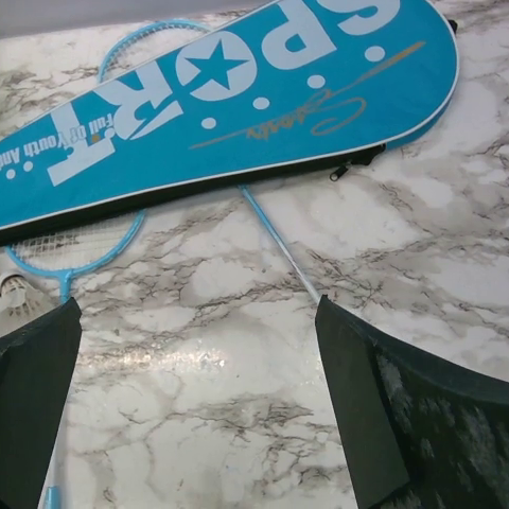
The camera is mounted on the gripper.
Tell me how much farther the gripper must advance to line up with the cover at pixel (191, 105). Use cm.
35.5 centimeters

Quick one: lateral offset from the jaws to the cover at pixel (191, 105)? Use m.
left by 0.017 meters

